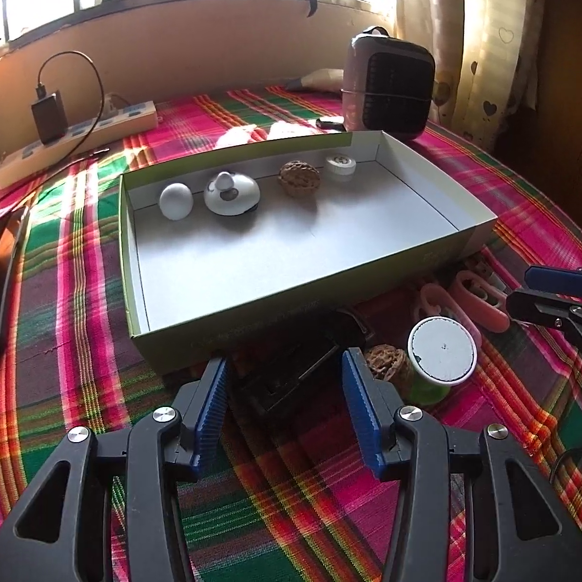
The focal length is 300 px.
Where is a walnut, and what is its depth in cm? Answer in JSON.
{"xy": [300, 178], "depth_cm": 21.0}
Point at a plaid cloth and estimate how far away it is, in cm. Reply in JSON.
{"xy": [288, 506], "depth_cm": 9.7}
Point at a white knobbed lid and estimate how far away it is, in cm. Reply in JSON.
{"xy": [440, 349], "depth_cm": 11.4}
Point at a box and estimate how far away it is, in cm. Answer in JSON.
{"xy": [204, 279], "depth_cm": 17.1}
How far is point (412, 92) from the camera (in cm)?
27.8
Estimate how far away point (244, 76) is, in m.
0.480
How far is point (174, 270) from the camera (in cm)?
17.3
